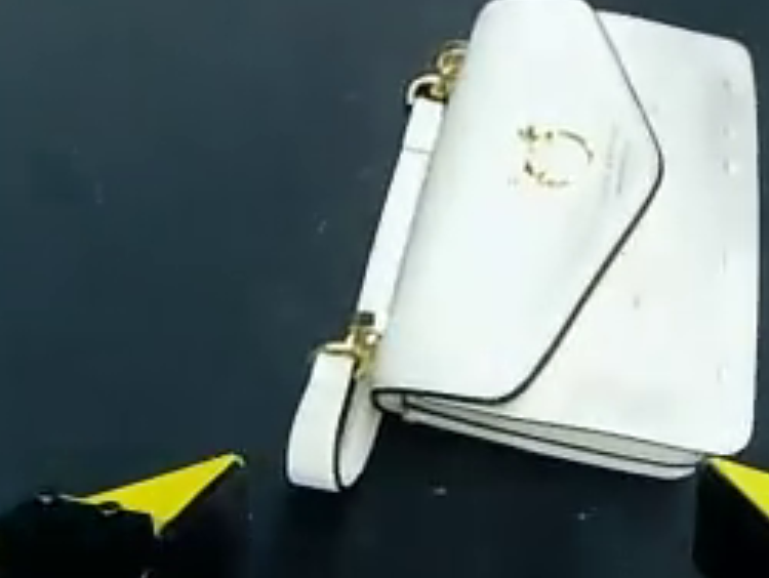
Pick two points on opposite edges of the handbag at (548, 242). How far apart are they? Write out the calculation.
Physical span ≈ 16.2 cm
Edges: (376, 242), (758, 242)
Span in pixels = 758 − 376 = 382 px
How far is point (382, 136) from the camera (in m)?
0.31
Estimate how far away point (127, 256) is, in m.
0.28
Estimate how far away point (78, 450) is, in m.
0.23
